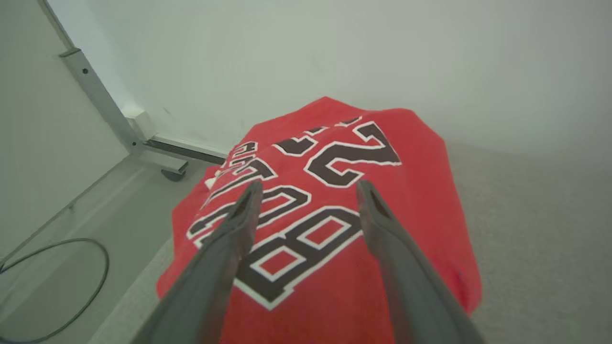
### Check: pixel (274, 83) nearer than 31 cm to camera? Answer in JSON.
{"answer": false}

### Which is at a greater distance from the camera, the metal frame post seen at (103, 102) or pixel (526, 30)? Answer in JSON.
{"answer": "metal frame post seen at (103, 102)"}

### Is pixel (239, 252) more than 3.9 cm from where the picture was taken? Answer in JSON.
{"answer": true}

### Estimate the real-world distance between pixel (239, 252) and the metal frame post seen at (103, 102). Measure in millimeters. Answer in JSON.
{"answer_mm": 744}

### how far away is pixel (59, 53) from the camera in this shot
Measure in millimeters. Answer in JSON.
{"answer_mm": 479}

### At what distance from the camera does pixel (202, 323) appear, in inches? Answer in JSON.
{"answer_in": 2.2}

